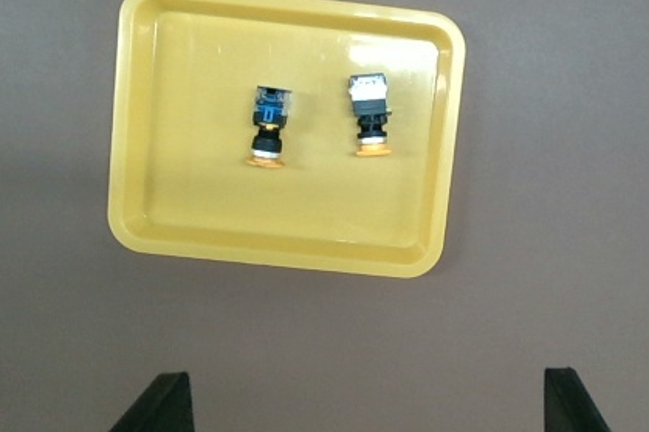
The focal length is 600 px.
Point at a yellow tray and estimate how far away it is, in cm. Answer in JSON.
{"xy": [336, 209], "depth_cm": 61.7}
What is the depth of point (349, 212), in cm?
61.8
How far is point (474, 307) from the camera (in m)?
0.629
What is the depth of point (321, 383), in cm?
63.3
